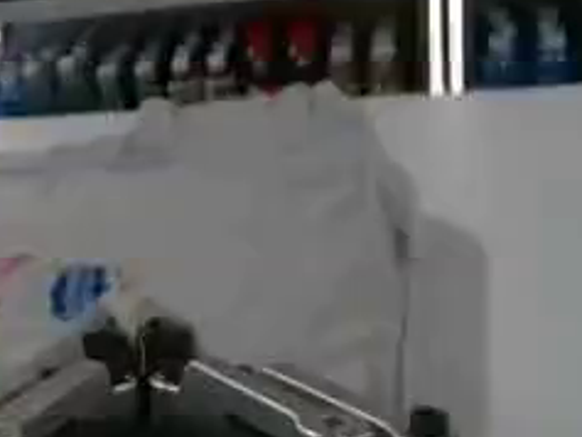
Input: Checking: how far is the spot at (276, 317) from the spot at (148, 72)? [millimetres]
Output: Straight line: 1122 mm.
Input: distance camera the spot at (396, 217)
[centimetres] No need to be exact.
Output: Maybe 52 cm.
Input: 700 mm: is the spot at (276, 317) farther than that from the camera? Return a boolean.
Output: false
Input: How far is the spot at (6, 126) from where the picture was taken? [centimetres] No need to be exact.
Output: I'd say 72 cm.
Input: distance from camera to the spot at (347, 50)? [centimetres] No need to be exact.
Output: The spot at (347, 50) sits about 144 cm away.
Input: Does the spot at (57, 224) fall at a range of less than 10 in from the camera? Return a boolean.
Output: false
